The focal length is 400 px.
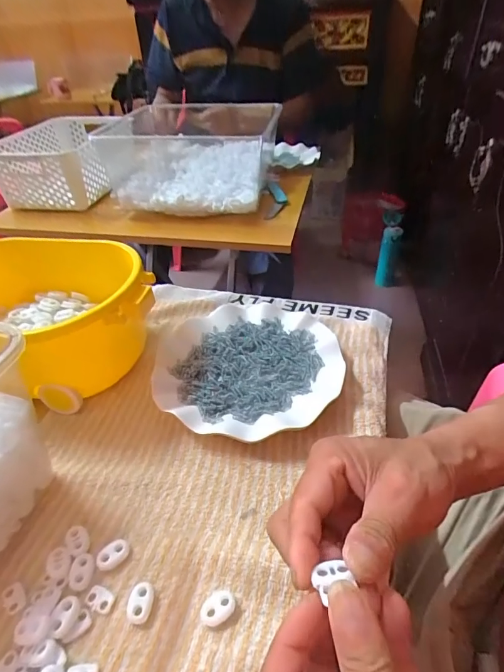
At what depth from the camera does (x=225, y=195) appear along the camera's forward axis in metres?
0.710

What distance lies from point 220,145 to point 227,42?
1.713 feet

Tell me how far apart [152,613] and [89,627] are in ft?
0.126

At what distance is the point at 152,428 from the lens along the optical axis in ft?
1.217

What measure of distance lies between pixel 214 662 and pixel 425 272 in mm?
1484

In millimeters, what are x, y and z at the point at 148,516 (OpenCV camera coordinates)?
(-78, 136, 303)

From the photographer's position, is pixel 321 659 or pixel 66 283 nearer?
pixel 321 659

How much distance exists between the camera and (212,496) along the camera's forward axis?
0.313 meters

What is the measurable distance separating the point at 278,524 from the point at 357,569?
0.197 feet

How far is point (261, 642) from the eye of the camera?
238mm

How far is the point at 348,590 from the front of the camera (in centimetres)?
18.2

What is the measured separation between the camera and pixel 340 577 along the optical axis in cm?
19.5

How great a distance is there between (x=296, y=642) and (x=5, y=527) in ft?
0.687

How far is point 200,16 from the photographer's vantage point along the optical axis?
98.5cm

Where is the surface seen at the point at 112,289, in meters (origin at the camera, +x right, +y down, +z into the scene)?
(-0.157, -0.053, 0.452)

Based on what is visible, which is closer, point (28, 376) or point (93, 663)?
point (93, 663)

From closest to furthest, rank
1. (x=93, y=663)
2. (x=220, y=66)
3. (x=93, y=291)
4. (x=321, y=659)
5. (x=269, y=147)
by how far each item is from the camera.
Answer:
1. (x=321, y=659)
2. (x=93, y=663)
3. (x=93, y=291)
4. (x=269, y=147)
5. (x=220, y=66)

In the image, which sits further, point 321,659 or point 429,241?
point 429,241

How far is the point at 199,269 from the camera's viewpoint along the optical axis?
64.11 inches

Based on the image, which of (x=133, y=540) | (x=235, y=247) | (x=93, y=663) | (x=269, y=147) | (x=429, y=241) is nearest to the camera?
(x=93, y=663)

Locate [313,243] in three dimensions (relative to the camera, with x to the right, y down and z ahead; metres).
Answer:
(0.244, -0.365, 1.582)

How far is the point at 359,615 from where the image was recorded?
0.574 feet

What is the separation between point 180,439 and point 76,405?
0.105 meters
